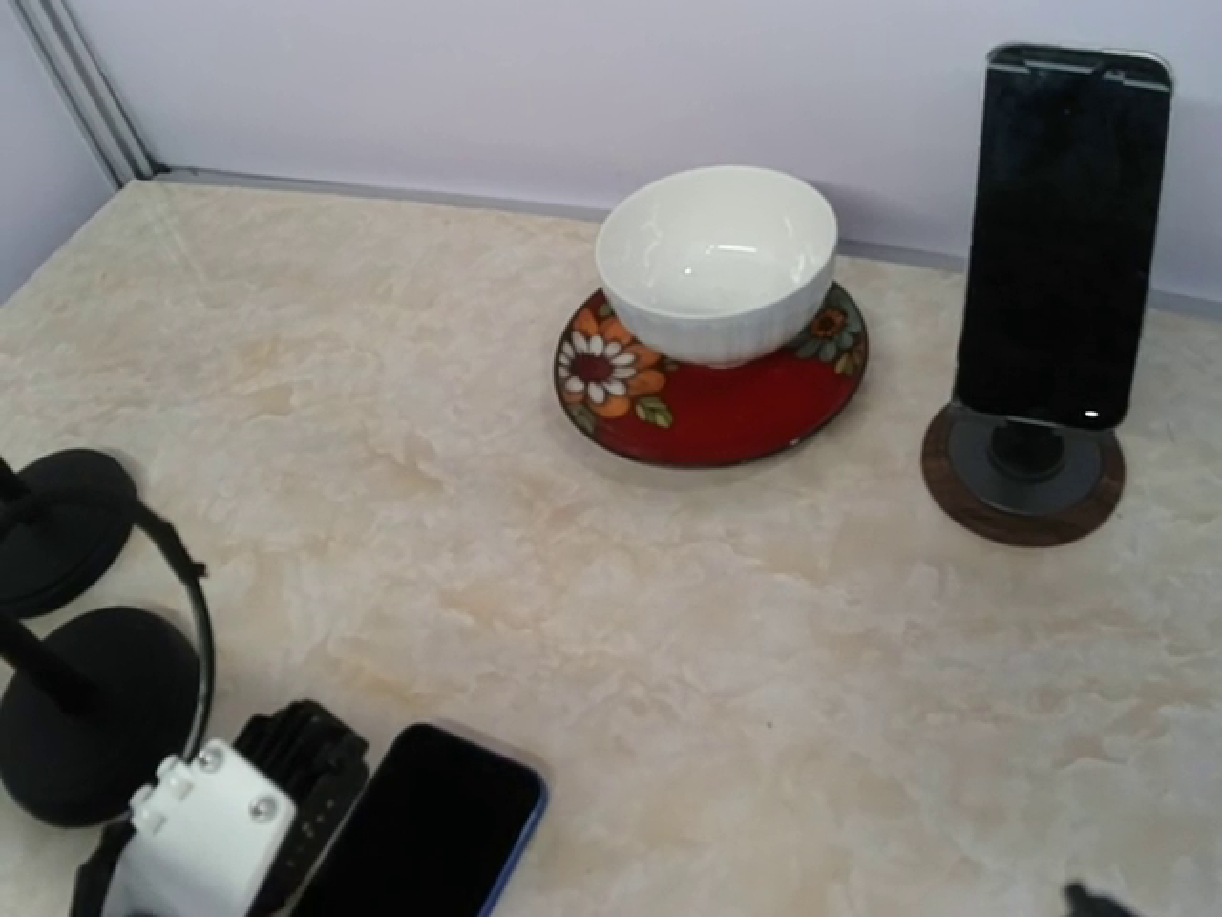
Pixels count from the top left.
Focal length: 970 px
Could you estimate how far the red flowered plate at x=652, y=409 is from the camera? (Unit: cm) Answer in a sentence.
In this image, the depth of the red flowered plate at x=652, y=409 is roughly 48.6 centimeters.

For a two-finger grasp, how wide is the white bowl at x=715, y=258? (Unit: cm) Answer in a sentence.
The physical width of the white bowl at x=715, y=258 comes out to 11.2 centimeters.

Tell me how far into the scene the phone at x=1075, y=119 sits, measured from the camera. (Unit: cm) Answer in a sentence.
From where the picture was taken, the phone at x=1075, y=119 is about 32.1 centimeters away.

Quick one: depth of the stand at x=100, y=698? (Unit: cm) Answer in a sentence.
From where the picture was taken, the stand at x=100, y=698 is about 41.9 centimeters away.

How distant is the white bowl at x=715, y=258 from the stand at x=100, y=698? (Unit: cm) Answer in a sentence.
The real-world distance between the stand at x=100, y=698 and the white bowl at x=715, y=258 is approximately 37.5 centimeters.

